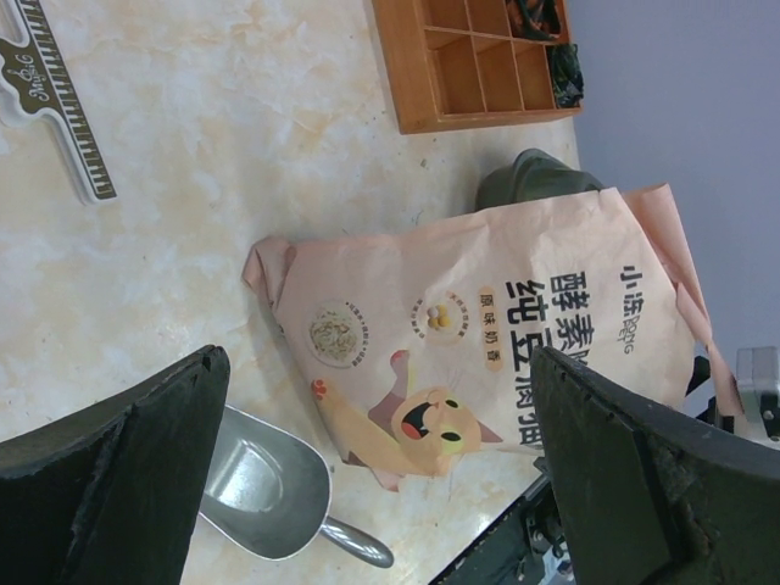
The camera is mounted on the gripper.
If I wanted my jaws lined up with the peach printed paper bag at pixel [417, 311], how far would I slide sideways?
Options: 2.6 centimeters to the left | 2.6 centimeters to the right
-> 2.6 centimeters to the right
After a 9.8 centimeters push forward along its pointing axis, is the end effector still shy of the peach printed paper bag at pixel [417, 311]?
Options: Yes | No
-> Yes
